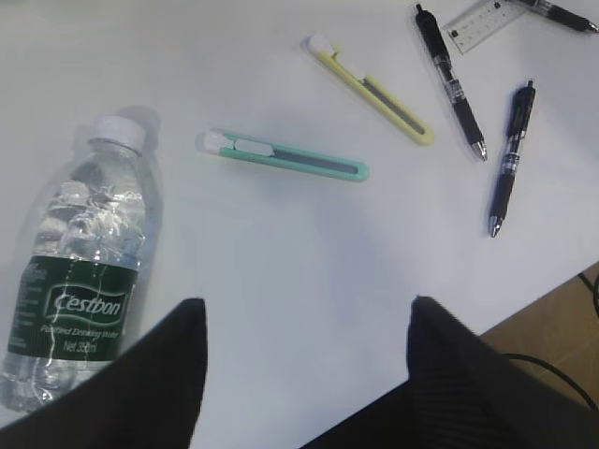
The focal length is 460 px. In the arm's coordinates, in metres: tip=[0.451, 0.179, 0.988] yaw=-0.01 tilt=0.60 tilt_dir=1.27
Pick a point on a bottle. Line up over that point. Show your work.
Bottle: at (80, 275)
Where the gripper would land: (246, 314)
Offset right in the image ≈ -0.097 m
Offset up in the image ≈ 0.022 m
Image right, in the arm's axes = (cos(yaw), sin(yaw)) = (cos(-0.01), sin(-0.01)) = (1.000, -0.010)
Image up, in the arm's axes = (-sin(yaw), cos(yaw)) = (0.010, 1.000)
Move = offset right × image right + offset up × image up = -0.097 × (1.000, -0.010) + 0.022 × (0.010, 1.000) = (-0.097, 0.023) m
Target = tip + move = (0.451, 0.179) + (-0.097, 0.023) = (0.354, 0.202) m
Length of the move = √((-0.097)² + 0.023²) = 0.100 m
Lined up before moving (within 0.02 m)? 0.100 ≥ 0.02, so no
